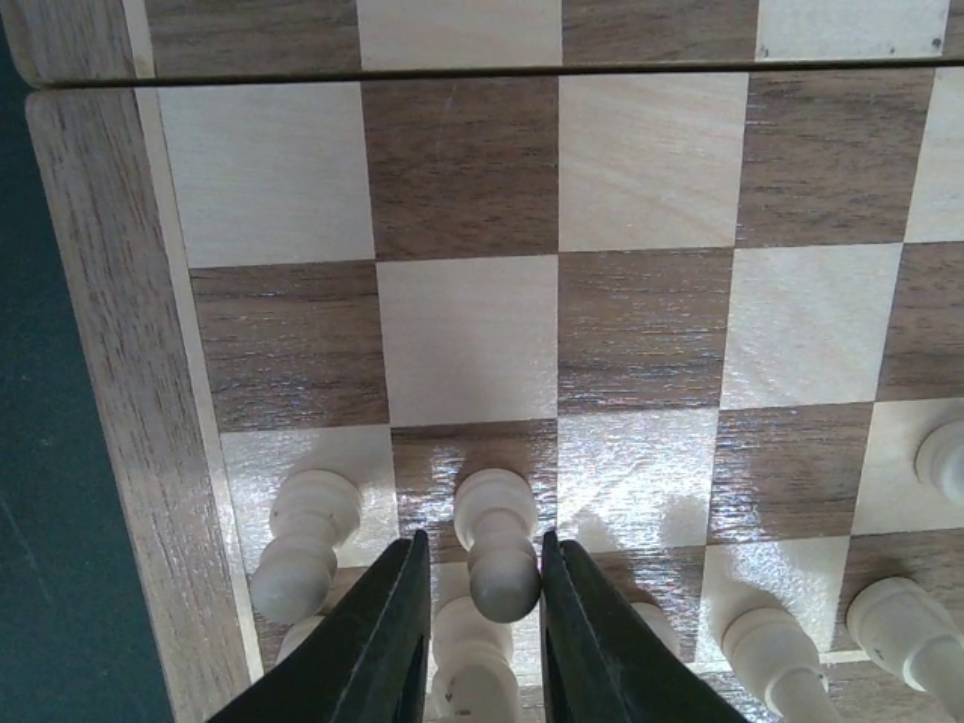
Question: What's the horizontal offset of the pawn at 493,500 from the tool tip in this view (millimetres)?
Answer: 1 to the right

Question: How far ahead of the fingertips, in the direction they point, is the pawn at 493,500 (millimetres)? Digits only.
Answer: 13

